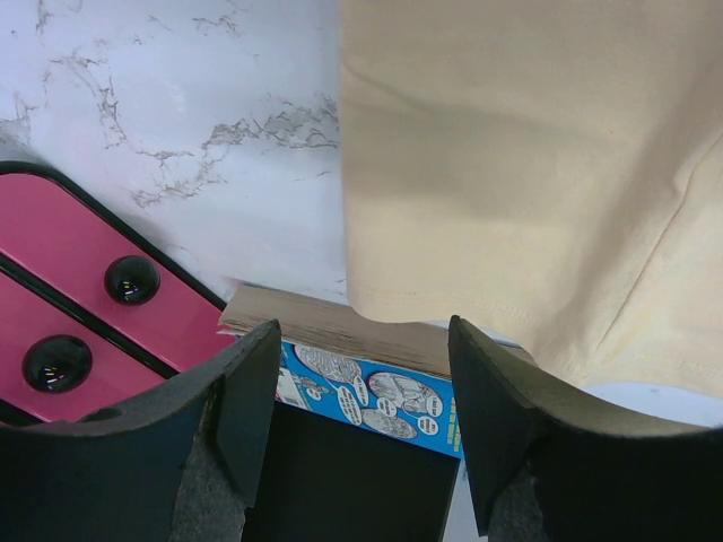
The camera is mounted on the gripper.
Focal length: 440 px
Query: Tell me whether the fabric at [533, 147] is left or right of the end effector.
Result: Hmm, right.
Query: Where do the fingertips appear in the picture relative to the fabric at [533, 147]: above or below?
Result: In the picture, the fingertips are below the fabric at [533, 147].
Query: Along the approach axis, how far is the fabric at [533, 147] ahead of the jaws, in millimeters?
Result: Approximately 48 mm.
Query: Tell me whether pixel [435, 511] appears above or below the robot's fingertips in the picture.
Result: In the picture, pixel [435, 511] is below the robot's fingertips.
